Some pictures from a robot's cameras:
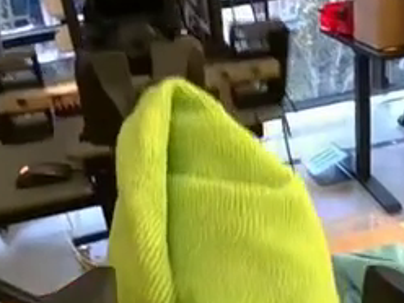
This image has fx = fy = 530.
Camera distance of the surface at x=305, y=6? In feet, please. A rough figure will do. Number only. 12
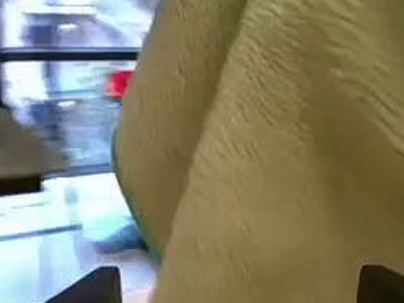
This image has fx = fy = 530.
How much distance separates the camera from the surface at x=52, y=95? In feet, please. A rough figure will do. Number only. 11
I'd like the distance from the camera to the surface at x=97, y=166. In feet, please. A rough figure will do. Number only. 12
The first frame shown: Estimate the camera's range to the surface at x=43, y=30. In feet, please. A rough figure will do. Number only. 11
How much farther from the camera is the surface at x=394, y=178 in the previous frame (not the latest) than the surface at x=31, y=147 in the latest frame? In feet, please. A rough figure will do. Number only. 6
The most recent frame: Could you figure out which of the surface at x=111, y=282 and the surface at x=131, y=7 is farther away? surface at x=131, y=7
